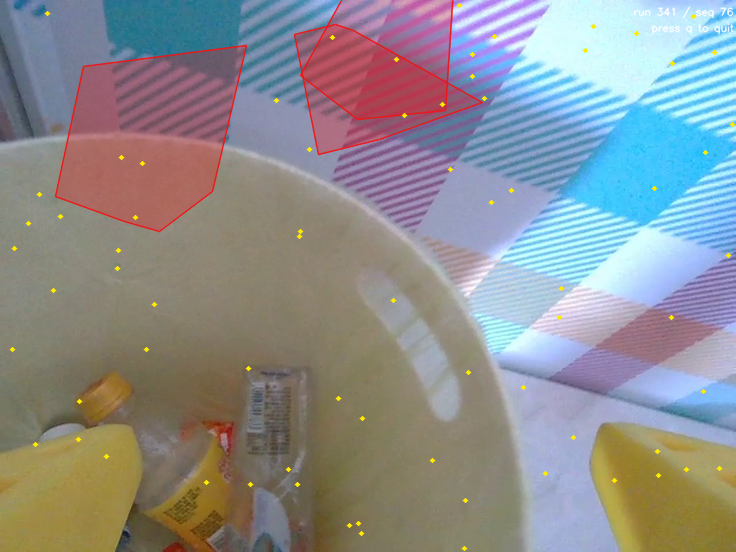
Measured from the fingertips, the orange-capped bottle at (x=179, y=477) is 24.4cm away.
